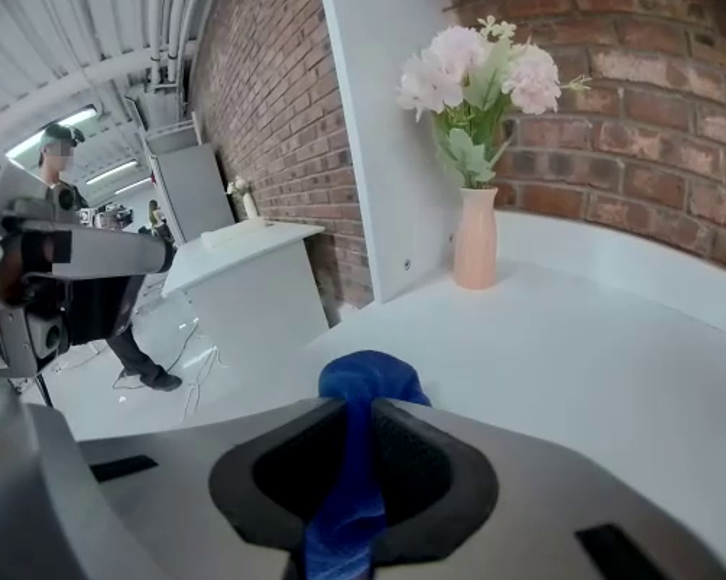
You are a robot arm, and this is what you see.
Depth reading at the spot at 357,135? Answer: I'd say 18.9 cm.
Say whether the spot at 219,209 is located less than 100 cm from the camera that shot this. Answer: No
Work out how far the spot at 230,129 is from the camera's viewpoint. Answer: It's about 120.6 cm away.
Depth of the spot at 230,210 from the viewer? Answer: 181.1 cm from the camera.
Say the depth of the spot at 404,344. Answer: The spot at 404,344 sits about 21.6 cm away.
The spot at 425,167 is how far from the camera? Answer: 26.3 cm.
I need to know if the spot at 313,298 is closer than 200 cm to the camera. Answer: Yes
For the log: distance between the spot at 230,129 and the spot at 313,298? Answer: Just about 141.1 cm.
